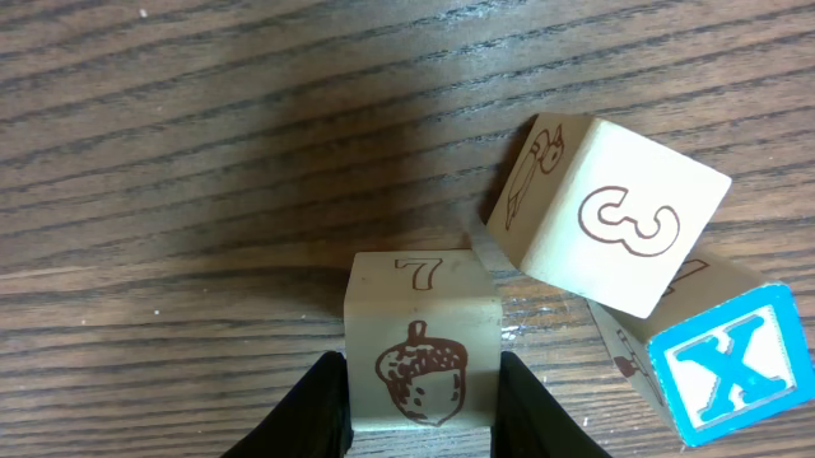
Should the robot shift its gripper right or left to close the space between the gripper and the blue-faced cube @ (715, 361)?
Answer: Right.
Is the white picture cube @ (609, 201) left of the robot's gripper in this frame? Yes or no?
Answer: No.
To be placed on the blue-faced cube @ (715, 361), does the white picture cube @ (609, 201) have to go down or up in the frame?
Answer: Down.
